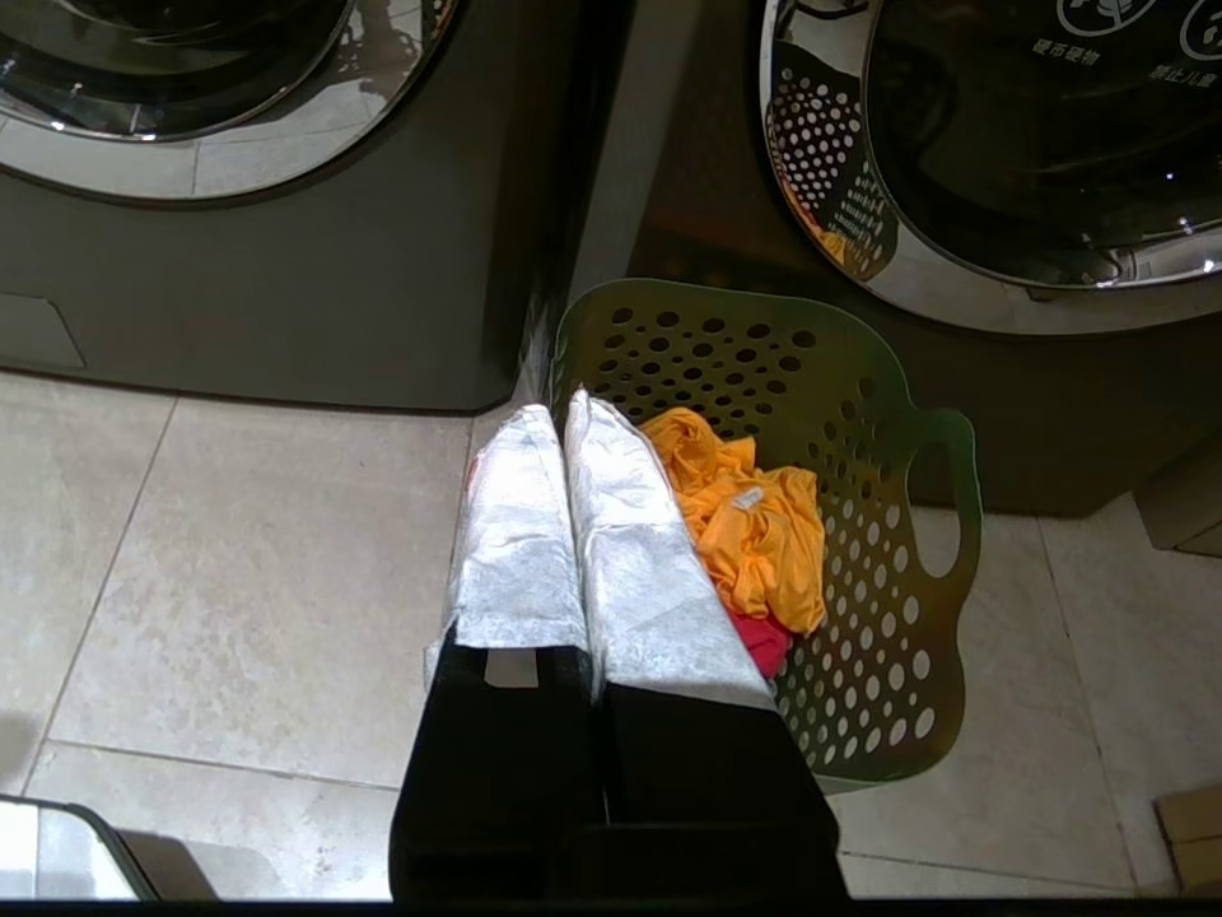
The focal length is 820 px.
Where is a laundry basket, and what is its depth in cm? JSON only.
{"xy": [775, 364], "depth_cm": 73.0}
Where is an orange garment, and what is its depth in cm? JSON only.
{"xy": [747, 507], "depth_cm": 70.4}
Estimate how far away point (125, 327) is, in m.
0.838
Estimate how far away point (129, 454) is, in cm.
90.1
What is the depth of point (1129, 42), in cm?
50.0
